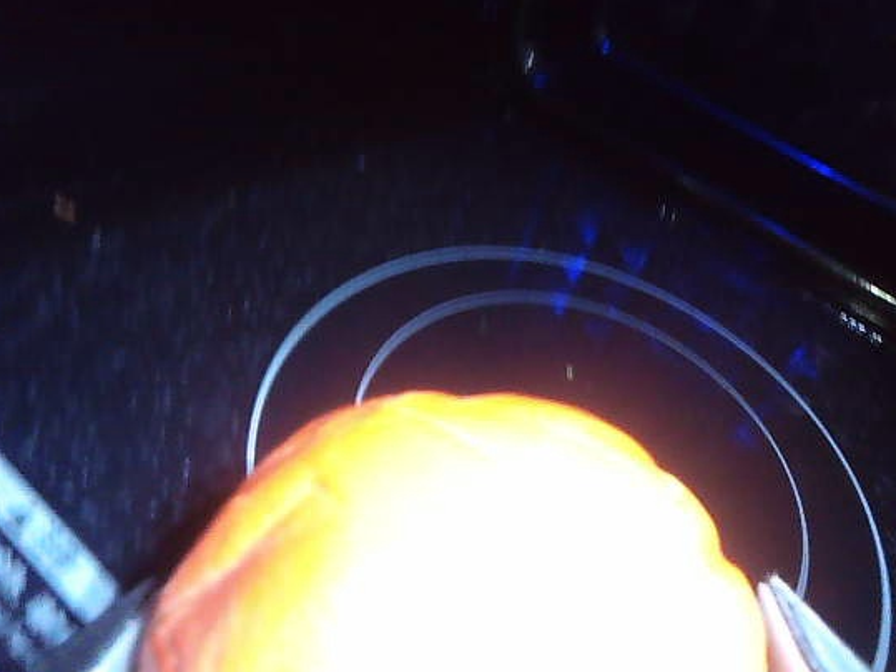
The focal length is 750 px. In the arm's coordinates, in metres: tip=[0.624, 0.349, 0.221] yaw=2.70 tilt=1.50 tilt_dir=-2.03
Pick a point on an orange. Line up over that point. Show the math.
Orange: pixel (472, 534)
Going straight down, the gripper lands at: (462, 592)
Offset right in the image ~ -0.004 m
Offset up in the image ~ -0.008 m, ignoring height (the point only appears above the landing spot because of the viewpoint)
Image right, in the arm's axes = (cos(yaw), sin(yaw)) = (cos(2.70), sin(2.70)) = (-0.904, 0.427)
Image up, in the arm's axes = (-sin(yaw), cos(yaw)) = (-0.427, -0.904)
Move = offset right * image right + offset up * image up = -0.004 * (-0.904, 0.427) + (-0.008) * (-0.427, -0.904) = (0.007, 0.006) m
New position = tip + move = (0.624, 0.349) + (0.007, 0.006) = (0.631, 0.355) m
Length of the move = sqrt(0.007**2 + 0.006**2) = 0.009 m
Already lined up (within 0.02 m)? 0.009 < 0.02, so yes
